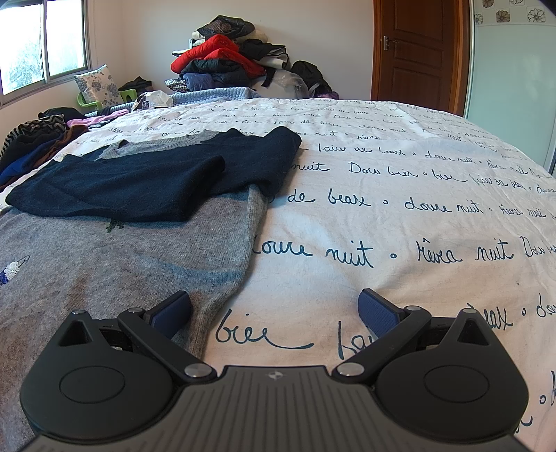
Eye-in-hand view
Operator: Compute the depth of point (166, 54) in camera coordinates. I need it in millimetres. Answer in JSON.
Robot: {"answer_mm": 2084}
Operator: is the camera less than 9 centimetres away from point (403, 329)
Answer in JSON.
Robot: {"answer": true}
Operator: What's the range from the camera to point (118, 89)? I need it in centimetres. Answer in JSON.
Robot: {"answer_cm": 203.9}
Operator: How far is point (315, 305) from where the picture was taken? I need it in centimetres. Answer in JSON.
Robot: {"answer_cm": 13.6}
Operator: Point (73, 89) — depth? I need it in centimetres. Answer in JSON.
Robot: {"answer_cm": 154.4}
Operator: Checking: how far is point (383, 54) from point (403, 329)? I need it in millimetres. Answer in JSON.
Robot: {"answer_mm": 2551}
